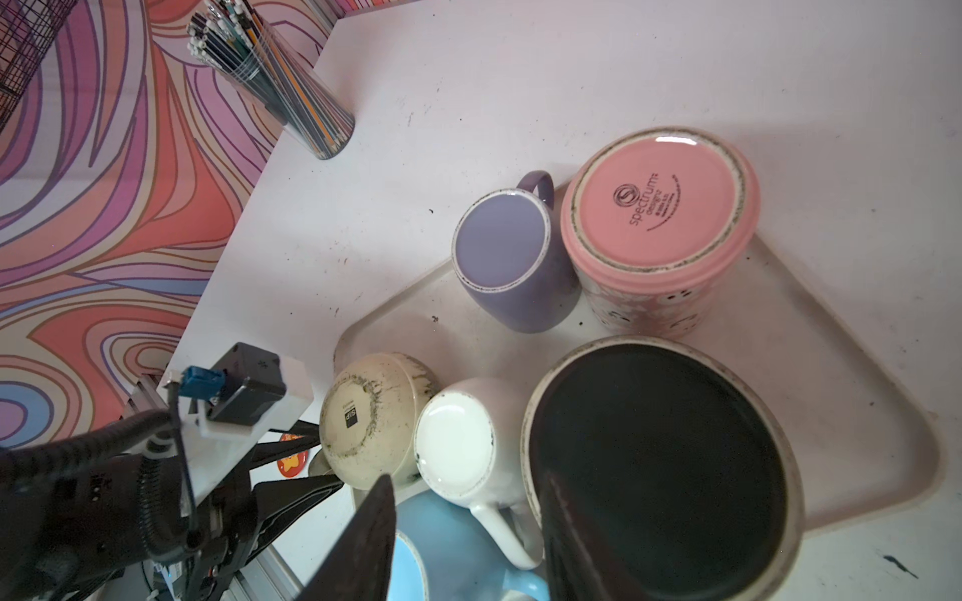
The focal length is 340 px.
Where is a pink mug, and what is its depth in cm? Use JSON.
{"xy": [659, 209], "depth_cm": 16.3}
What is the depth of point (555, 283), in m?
0.231
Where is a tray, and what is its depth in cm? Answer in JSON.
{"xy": [793, 328], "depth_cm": 21.4}
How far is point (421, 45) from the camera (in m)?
0.493
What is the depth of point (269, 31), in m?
0.398
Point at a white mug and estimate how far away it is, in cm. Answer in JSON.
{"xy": [469, 424], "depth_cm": 18.6}
